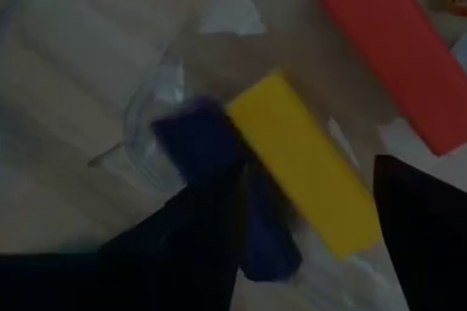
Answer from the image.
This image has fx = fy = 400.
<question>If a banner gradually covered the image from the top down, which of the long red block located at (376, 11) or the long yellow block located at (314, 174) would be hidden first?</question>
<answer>The long red block.</answer>
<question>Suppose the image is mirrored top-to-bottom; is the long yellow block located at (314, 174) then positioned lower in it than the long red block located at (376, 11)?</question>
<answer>No.</answer>
